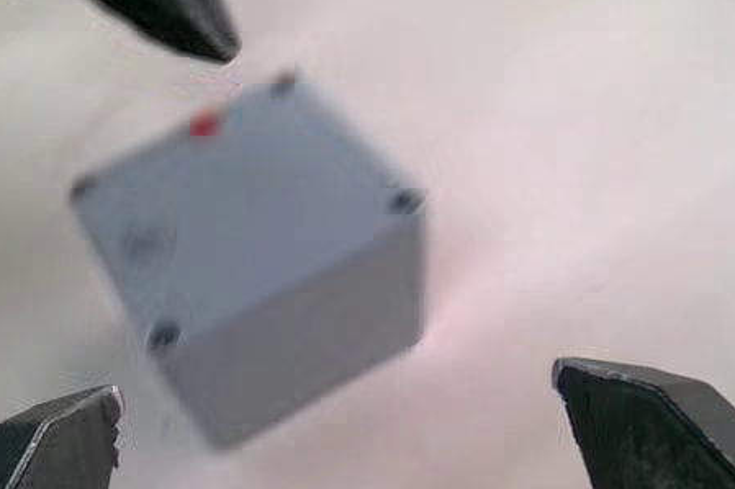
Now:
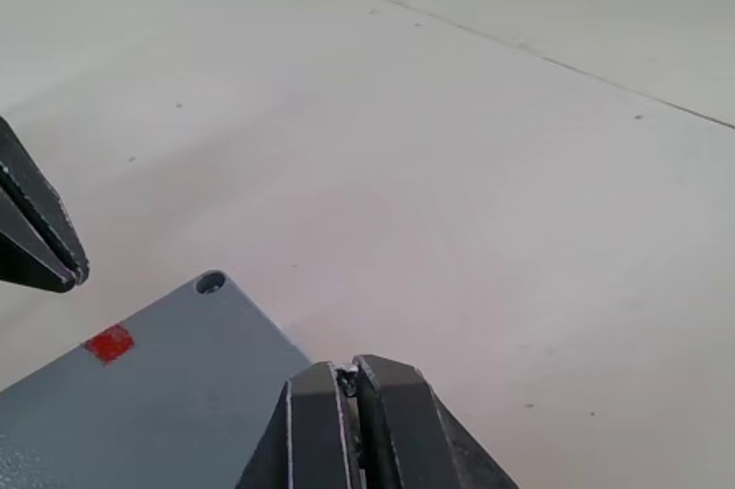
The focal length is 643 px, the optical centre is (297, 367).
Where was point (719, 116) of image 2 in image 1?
out of view
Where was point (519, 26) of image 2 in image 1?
out of view
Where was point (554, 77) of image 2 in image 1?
out of view
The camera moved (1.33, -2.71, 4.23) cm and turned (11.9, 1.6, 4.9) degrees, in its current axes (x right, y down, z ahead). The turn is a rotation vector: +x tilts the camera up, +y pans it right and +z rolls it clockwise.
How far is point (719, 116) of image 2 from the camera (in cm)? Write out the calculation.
Same point in image 1: out of view, so can't triangulate
Estimated depth ≈ 25.5 cm
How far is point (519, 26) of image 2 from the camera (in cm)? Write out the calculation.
Same point in image 1: out of view, so can't triangulate
Estimated depth ≈ 33.1 cm
